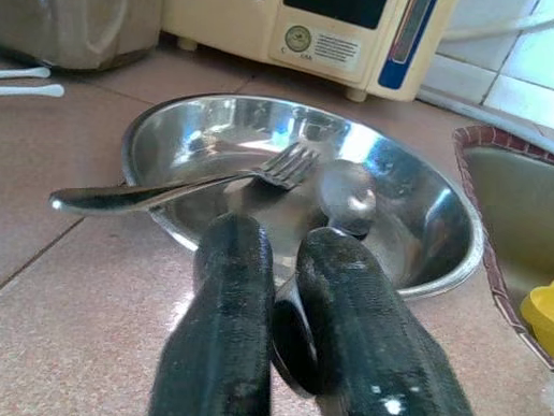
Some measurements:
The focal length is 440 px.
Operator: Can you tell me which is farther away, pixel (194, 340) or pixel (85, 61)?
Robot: pixel (85, 61)
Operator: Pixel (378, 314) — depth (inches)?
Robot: 2.5 inches
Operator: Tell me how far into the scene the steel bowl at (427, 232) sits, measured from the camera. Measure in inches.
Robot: 8.5 inches
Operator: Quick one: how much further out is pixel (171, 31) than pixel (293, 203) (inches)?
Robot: 4.9 inches
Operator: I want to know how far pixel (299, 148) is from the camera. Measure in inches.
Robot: 9.6 inches
